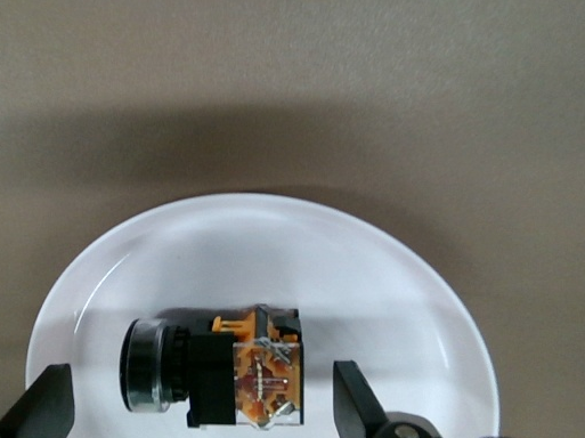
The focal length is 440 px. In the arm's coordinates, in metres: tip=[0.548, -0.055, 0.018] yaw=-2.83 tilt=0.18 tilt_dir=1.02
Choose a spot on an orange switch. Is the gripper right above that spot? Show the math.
Orange switch: at (212, 374)
Where the gripper would land: (202, 370)
Error right in the image ≈ 0.005 m
Error up in the image ≈ 0.002 m
Image right, in the arm's axes = (cos(yaw), sin(yaw)) = (cos(-2.83), sin(-2.83)) = (-0.952, -0.307)
Image up, in the arm's axes = (-sin(yaw), cos(yaw)) = (0.307, -0.952)
Move = error right · image right + error up · image up = 0.005 · (-0.952, -0.307) + 0.002 · (0.307, -0.952) = (-0.004, -0.003) m
Goal = tip + move = (0.548, -0.055) + (-0.004, -0.003) = (0.544, -0.058) m
Length of the move = √((-0.004)² + (-0.003)²) = 0.005 m
Lined up (within 0.02 m)? 0.005 < 0.02, so yes
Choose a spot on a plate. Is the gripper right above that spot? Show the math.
Plate: at (389, 276)
Where the gripper would land: (202, 370)
Error right in the image ≈ 0.068 m
Error up in the image ≈ 0.033 m
Image right, in the arm's axes = (cos(yaw), sin(yaw)) = (cos(-2.83), sin(-2.83)) = (-0.952, -0.307)
Image up, in the arm's axes = (-sin(yaw), cos(yaw)) = (0.307, -0.952)
Move = error right · image right + error up · image up = 0.068 · (-0.952, -0.307) + 0.033 · (0.307, -0.952) = (-0.055, -0.052) m
Goal = tip + move = (0.548, -0.055) + (-0.055, -0.052) = (0.493, -0.107) m
Length of the move = √((-0.055)² + (-0.052)²) = 0.076 m
Lined up (within 0.02 m)? 0.076 ≥ 0.02, so no
